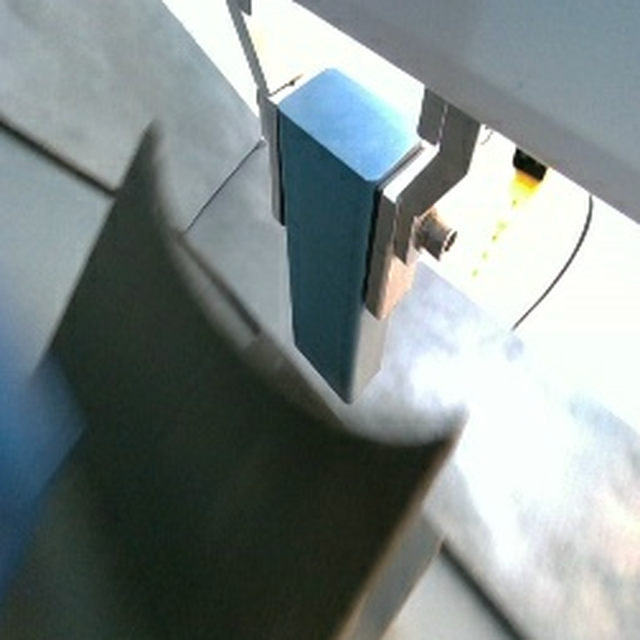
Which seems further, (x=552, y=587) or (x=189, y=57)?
(x=189, y=57)

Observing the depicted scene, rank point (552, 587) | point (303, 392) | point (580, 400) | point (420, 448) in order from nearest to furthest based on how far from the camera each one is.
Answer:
point (420, 448), point (303, 392), point (552, 587), point (580, 400)

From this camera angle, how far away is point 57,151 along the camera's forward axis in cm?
33.4

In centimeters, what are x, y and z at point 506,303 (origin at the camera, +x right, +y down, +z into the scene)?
(24.8, -1.6, 53.0)

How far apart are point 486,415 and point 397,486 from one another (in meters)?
0.292

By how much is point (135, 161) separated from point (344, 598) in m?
0.116

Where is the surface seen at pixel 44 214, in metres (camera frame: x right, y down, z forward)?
(-0.170, -0.049, 0.240)

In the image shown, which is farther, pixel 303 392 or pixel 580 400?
pixel 580 400

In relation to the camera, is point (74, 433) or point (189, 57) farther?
point (189, 57)

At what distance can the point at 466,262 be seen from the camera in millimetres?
526

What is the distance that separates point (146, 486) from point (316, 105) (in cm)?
9.7

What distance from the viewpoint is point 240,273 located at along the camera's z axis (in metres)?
0.419

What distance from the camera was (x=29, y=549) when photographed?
0.290 feet

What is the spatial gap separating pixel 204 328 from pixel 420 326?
0.315 m

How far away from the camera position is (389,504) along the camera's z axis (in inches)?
2.92

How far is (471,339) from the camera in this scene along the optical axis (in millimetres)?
386

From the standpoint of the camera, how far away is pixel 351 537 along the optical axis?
7.6 cm

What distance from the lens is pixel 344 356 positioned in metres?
0.167

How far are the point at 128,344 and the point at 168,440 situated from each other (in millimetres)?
29

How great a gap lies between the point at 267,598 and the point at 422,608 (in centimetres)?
14.7

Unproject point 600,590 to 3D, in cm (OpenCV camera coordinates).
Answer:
(18.4, 13.3, 26.1)

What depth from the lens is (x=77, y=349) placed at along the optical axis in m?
0.128

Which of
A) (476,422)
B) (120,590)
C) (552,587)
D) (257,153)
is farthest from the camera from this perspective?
(257,153)
